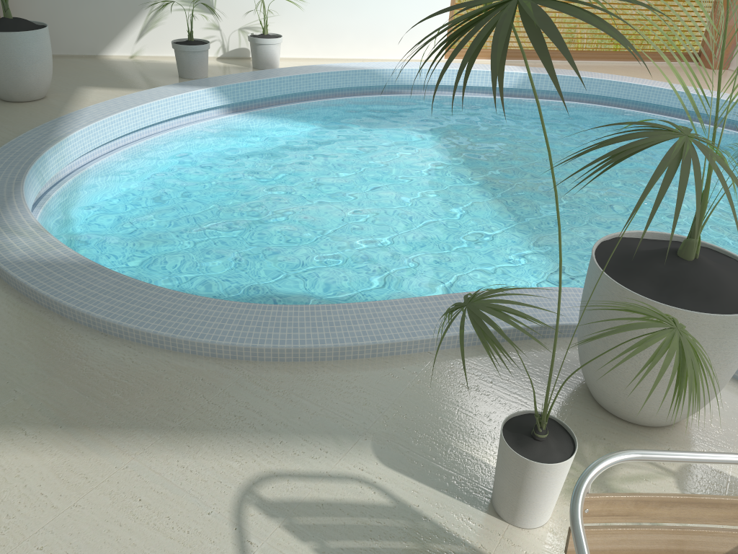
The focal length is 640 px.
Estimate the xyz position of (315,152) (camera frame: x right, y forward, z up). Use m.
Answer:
(-0.51, 6.03, 1.17)

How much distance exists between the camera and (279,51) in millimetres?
7662

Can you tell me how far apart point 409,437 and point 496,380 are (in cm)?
56

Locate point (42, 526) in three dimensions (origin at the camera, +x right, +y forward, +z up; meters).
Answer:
(-1.05, 2.06, -0.80)

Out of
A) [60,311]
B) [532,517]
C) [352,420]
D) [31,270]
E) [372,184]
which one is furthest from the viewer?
[372,184]

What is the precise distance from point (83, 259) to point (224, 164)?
2.43m

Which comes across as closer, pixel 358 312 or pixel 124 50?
pixel 358 312

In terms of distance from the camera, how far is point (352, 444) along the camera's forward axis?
2451 millimetres

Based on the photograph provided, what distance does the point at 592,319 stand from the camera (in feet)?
8.26

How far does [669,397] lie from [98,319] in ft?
8.05

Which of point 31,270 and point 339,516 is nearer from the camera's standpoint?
point 339,516

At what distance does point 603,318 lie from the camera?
2445mm

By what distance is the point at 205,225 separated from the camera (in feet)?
15.0

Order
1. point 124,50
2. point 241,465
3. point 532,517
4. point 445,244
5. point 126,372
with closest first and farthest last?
point 532,517 < point 241,465 < point 126,372 < point 445,244 < point 124,50

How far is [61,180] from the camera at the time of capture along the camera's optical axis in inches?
201

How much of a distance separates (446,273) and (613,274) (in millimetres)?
1776

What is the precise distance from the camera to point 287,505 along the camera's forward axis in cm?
219

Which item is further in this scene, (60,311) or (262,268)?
(262,268)

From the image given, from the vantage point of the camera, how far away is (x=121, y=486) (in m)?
2.22

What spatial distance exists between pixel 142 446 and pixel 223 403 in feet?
1.18

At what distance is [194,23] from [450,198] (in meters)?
4.49

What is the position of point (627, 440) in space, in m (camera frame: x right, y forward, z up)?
(1.04, 2.56, -0.65)

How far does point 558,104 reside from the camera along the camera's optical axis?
26.6 ft
